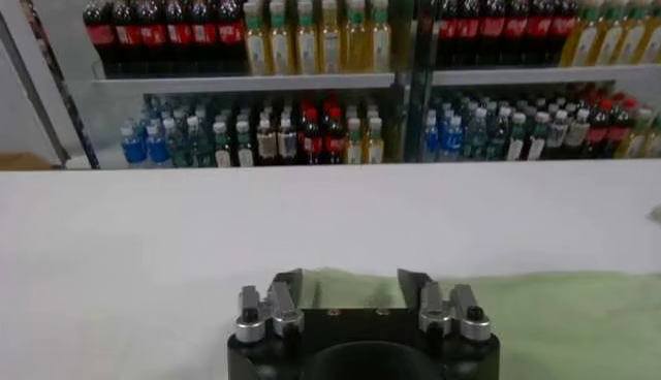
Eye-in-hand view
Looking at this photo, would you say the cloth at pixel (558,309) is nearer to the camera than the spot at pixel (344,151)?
yes
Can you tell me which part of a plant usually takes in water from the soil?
The roots
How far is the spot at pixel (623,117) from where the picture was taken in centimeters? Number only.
112.2
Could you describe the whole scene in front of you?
A white surface stretches across the view, with a pale green cloth lying on it near the open black and silver gripper. Behind it are shelves lined with rows of bottles, including dark ones with red labels, yellowish ones, and some blue and green ones.
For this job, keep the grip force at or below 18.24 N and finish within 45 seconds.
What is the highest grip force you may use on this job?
The highest grip force allowed is 18.24 N.
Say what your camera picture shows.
A gripper is over a white surface with a light green cloth on it, in front of shelves stocked with bottled drinks.
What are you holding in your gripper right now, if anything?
Nothing, the jaws are open
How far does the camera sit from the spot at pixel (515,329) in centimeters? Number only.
21.5
